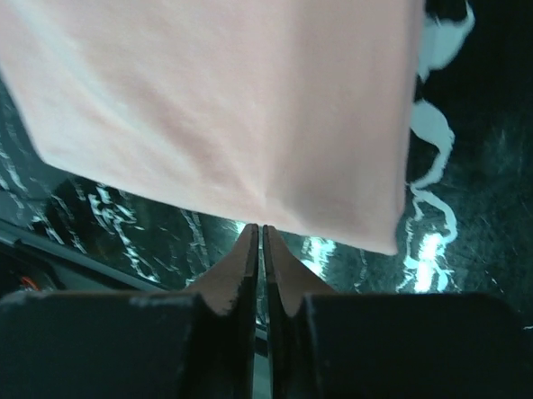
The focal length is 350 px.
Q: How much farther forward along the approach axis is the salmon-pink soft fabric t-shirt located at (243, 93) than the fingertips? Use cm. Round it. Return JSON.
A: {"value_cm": 5}
